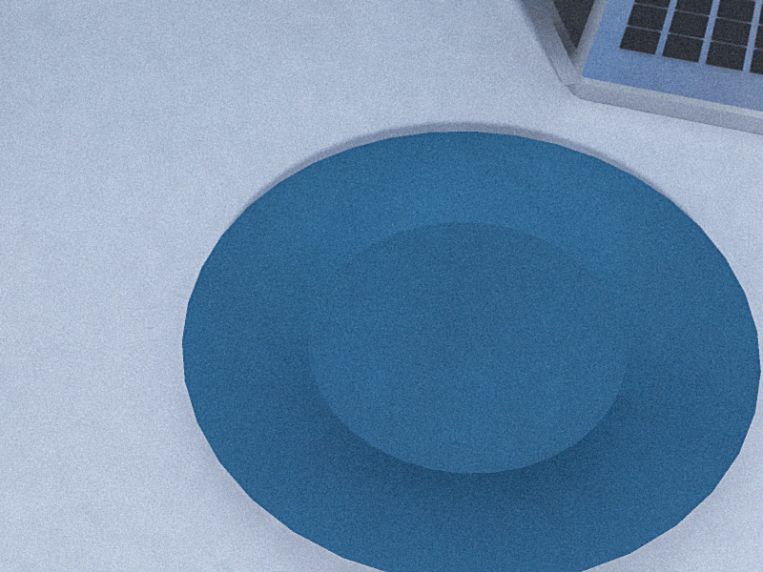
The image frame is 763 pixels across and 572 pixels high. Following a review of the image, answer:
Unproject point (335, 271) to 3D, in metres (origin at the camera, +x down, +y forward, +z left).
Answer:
(-0.006, 0.385, 0.017)

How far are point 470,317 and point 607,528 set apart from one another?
0.096 meters

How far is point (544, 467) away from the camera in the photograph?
0.326m

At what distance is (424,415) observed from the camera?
0.342 metres

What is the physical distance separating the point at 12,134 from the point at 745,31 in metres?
0.331

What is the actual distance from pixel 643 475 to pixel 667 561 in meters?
0.027

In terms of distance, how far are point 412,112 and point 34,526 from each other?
235 millimetres

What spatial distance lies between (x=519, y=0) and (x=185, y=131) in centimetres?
18.1

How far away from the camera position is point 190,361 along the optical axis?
0.346 meters

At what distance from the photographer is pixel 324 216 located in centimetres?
39.5

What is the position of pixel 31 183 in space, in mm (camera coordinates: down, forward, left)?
(-43, 426, 146)

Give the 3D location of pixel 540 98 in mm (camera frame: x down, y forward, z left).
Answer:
(-84, 456, -71)

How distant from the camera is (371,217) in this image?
0.398 m

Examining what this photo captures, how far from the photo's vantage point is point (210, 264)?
37.5 cm

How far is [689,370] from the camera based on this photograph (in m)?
0.343

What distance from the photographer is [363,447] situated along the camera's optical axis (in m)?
0.333

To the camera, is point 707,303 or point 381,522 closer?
point 381,522

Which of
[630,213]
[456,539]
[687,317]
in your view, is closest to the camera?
[456,539]

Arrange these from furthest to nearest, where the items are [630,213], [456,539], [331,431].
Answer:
[630,213] > [331,431] > [456,539]

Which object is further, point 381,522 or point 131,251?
point 131,251

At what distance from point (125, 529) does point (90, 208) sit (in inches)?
5.86

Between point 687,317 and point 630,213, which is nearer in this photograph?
point 687,317

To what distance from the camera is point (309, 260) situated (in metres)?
0.384
